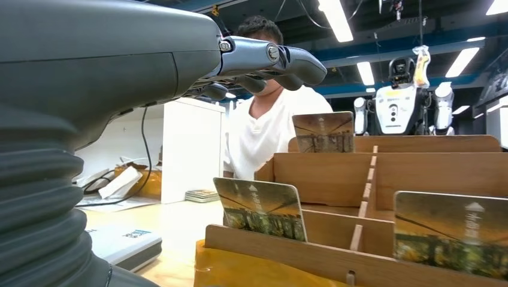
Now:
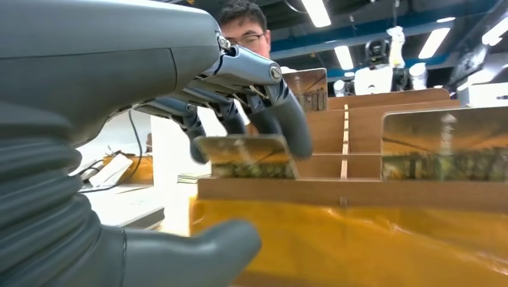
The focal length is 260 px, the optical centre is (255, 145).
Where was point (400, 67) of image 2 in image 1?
[424, 87]
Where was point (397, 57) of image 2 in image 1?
[422, 77]
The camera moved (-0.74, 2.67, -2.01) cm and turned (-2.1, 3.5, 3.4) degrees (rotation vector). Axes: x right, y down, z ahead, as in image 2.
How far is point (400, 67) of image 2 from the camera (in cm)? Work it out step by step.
Same point in image 1: (424, 87)
Lens distortion: small
Without the rotation = (424, 87) rotated by (2.1, -3.5, -3.4) degrees = (400, 70)
Shift in y = 70 - 67 = 3 px, too small to triangulate
Depth ≈ 173.5 cm
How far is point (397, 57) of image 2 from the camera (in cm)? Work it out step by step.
Same point in image 1: (422, 77)
Lens distortion: small
Without the rotation = (422, 77) rotated by (2.1, -3.5, -3.4) degrees = (398, 60)
Shift in y = 60 - 57 = 3 px, too small to triangulate
Depth ≈ 174.3 cm
